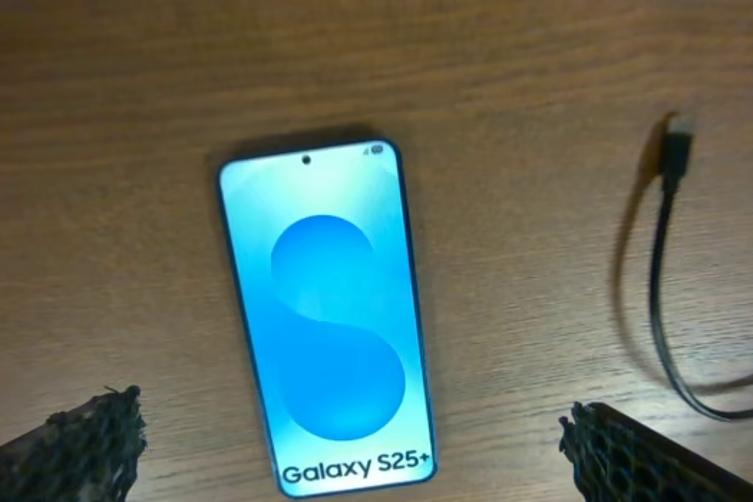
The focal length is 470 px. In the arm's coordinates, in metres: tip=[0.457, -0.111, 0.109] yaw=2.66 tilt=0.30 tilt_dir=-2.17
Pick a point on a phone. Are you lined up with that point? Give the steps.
Phone: at (313, 202)
Where the gripper would land: (352, 298)
Error right in the picture: about -0.017 m
Error up in the picture: about 0.041 m
Picture right, in the arm's axes = (cos(yaw), sin(yaw)) = (cos(2.66), sin(2.66)) = (-0.886, 0.463)
Picture up, in the arm's axes = (-sin(yaw), cos(yaw)) = (-0.463, -0.886)
Move = error right * picture right + error up * picture up = -0.017 * (-0.886, 0.463) + 0.041 * (-0.463, -0.886) = (-0.004, -0.044) m
Goal = tip + move = (0.457, -0.111) + (-0.004, -0.044) = (0.453, -0.155) m
Length of the move = sqrt((-0.004)^2 + (-0.044)^2) = 0.044 m
Lined up (within 0.02 m)? 0.044 >= 0.02, so no
